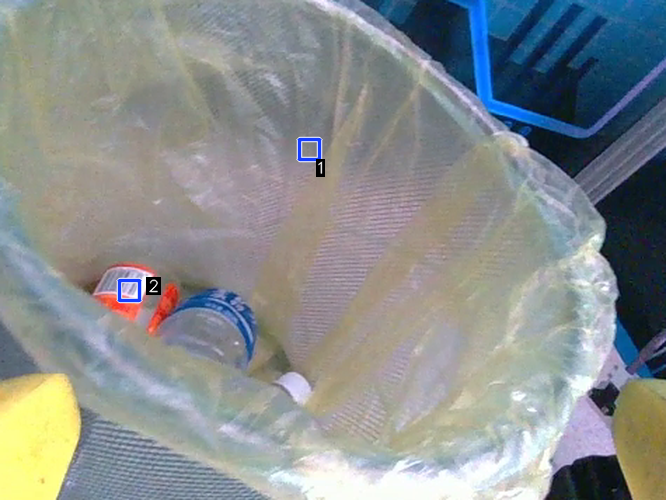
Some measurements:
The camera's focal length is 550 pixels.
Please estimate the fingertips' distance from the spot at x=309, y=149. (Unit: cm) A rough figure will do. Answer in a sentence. The gap from the gripper tips to the spot at x=309, y=149 is around 29 cm.
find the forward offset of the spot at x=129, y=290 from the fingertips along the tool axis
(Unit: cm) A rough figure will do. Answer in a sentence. The axial distance from the jaws to the spot at x=129, y=290 is 25 cm.
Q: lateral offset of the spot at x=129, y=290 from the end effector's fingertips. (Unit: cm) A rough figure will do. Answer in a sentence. The lateral move that lines the hand up with the spot at x=129, y=290 is 15 cm left.
